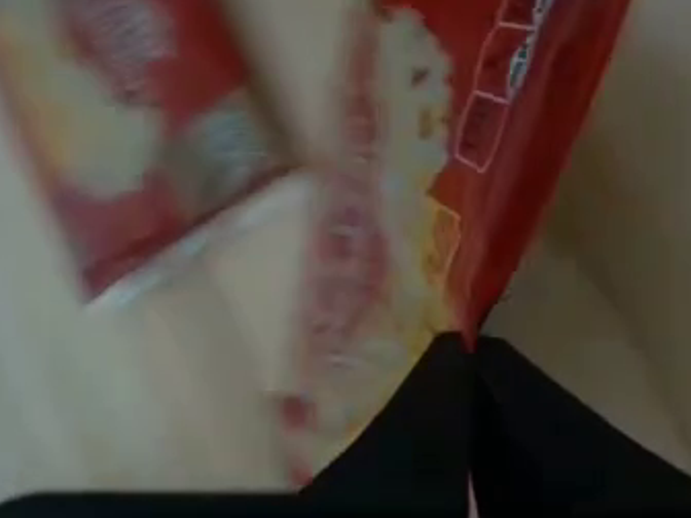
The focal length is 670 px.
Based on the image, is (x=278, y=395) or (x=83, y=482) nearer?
(x=278, y=395)

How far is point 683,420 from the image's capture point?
0.481 ft

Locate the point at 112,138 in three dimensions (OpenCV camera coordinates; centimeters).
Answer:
(-8.0, -4.2, 24.0)

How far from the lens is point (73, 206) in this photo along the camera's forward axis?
25.2 cm

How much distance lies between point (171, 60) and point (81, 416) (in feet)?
0.47

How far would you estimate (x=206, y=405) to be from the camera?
9.13 inches

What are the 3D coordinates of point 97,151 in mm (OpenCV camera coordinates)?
(-87, -38, 244)

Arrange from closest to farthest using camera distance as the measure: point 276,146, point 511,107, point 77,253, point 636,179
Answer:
point 511,107 → point 636,179 → point 276,146 → point 77,253

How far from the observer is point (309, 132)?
0.20m

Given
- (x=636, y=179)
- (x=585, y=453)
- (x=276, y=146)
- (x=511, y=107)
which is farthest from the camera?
(x=276, y=146)

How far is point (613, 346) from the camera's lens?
15.4 cm

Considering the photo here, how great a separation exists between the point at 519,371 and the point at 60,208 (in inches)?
8.42

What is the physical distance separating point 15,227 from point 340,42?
0.17m

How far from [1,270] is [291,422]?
158mm

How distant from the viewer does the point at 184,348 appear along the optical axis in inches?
9.30

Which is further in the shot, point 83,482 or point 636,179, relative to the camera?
point 83,482

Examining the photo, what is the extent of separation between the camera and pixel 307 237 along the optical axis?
0.20m

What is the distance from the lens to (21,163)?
28.0 cm

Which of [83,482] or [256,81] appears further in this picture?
[83,482]

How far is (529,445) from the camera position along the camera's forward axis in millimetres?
68

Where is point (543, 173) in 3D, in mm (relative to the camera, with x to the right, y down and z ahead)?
(31, -13, 102)

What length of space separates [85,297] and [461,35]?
7.51 inches

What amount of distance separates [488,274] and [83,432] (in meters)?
0.22
